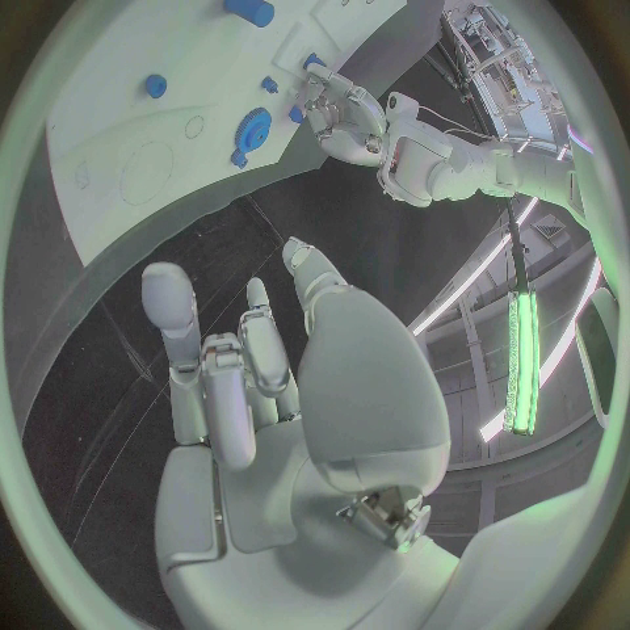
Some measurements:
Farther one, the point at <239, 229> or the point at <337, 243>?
the point at <337, 243>
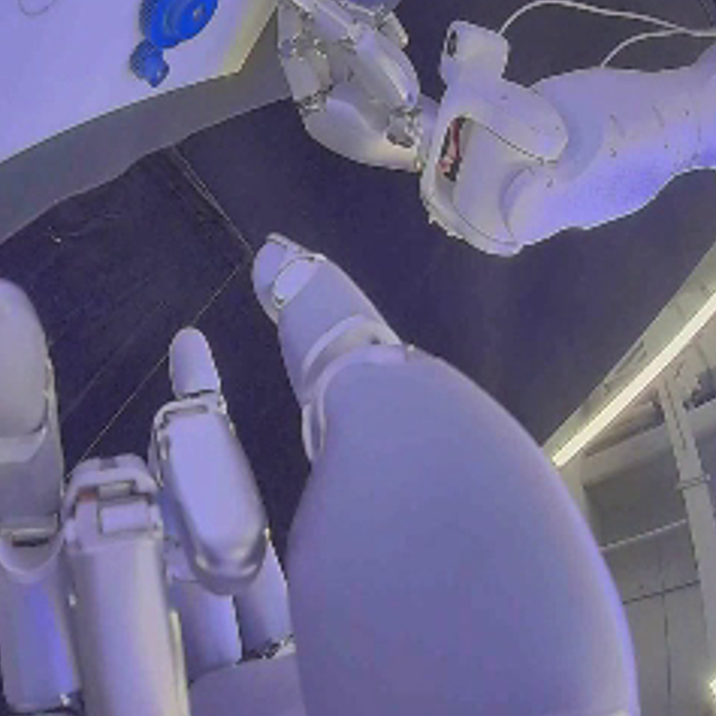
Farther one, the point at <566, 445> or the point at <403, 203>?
the point at <566, 445>
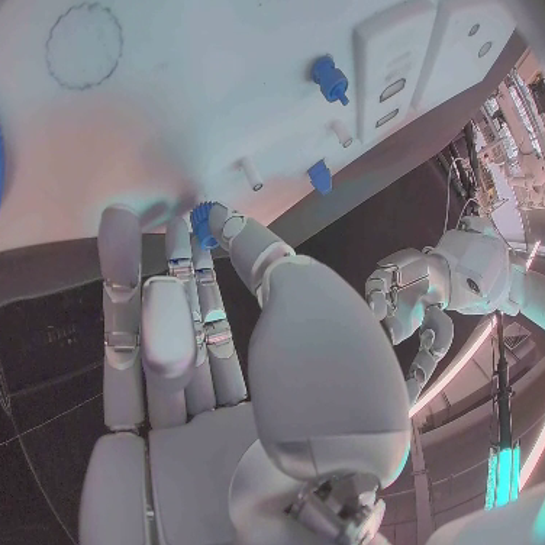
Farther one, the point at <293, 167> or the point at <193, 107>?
the point at <293, 167>
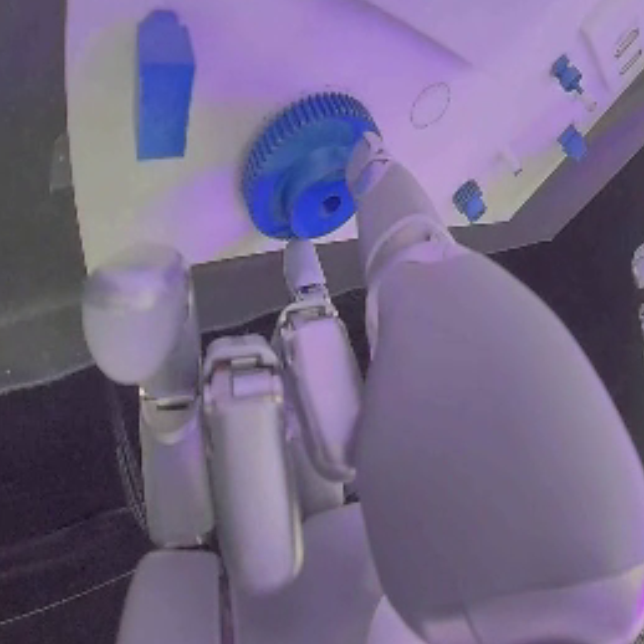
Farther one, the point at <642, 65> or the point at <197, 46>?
the point at <642, 65>
